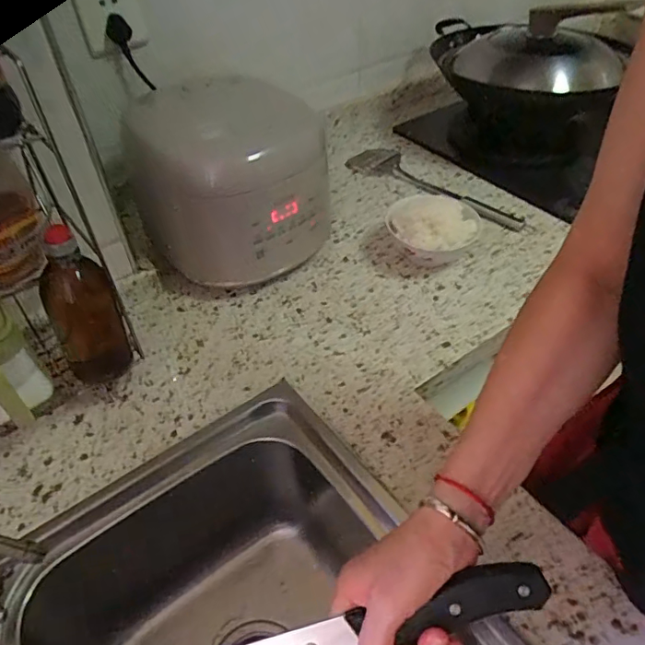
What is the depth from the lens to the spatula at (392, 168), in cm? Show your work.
Edge pixels: (352, 157), (525, 221)
Actual size parallel to the image plane ≈ 32.1 cm
Size in pixels = √((525 - 352)² + (221 - 157)²) = 184 px
Focal length ≈ 520 px
Depth = focal length × actual size / size in pixels = 520 × 32.1 / 184 = 90.7 cm
